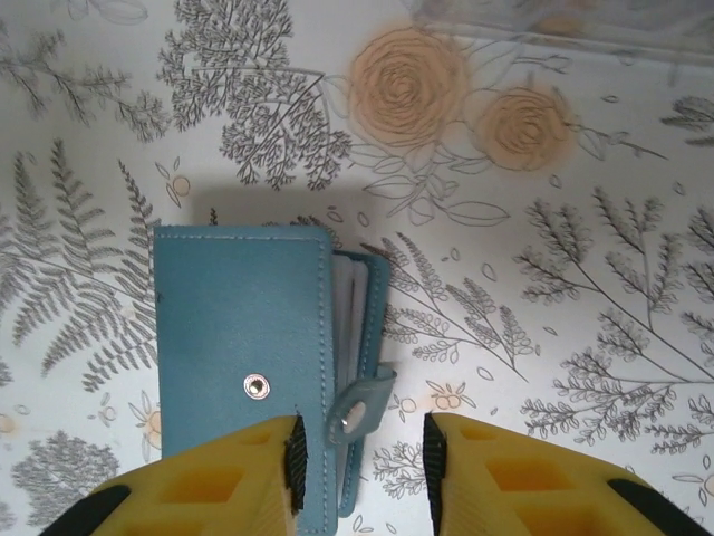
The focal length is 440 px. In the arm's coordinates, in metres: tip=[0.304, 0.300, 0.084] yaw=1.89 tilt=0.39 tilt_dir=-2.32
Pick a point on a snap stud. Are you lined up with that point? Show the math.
Snap stud: at (257, 385)
Spot straight below the gripper: (398, 345)
Offset right in the image: about -0.042 m
Offset up in the image: about -0.007 m
Image right, in the arm's axes = (cos(yaw), sin(yaw)) = (cos(1.89), sin(1.89)) = (-0.314, 0.949)
Image up, in the arm's axes = (-sin(yaw), cos(yaw)) = (-0.949, -0.314)
Move = offset right * image right + offset up * image up = -0.042 * (-0.314, 0.949) + (-0.007) * (-0.949, -0.314) = (0.020, -0.038) m
New position = tip + move = (0.304, 0.300) + (0.020, -0.038) = (0.324, 0.262) m
Distance to move = sqrt(0.020^2 + (-0.038)^2) = 0.043 m
Lined up (within 0.02 m)? 0.043 >= 0.02, so no
